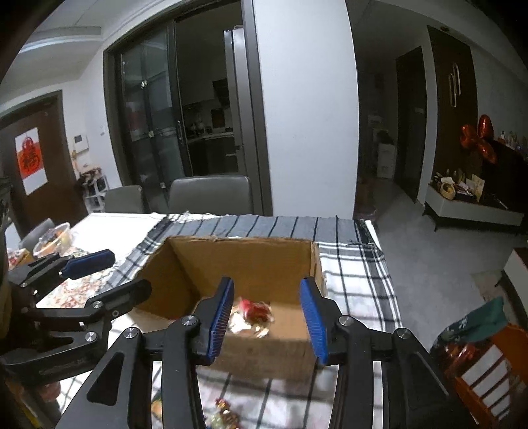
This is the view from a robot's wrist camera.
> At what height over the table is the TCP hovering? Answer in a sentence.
The drop is 0.213 m.
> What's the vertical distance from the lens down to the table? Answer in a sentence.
The camera is at 0.313 m.
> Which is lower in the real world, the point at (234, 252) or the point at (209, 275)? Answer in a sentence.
It's the point at (209, 275).
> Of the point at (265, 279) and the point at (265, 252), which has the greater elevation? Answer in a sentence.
The point at (265, 252) is higher.
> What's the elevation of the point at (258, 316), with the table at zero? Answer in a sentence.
Its height is 0.028 m.
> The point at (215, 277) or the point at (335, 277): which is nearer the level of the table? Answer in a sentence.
The point at (335, 277) is lower.
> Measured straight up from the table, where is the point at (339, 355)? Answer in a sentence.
Its height is 0.236 m.
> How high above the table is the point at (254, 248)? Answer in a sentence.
It's 0.138 m up.
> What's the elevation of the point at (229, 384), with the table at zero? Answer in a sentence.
Its height is 0.000 m.
